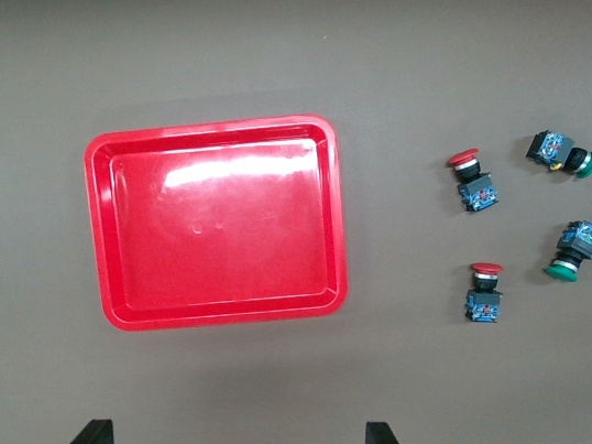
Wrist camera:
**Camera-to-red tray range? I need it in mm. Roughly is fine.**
587

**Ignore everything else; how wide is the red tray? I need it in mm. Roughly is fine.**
331

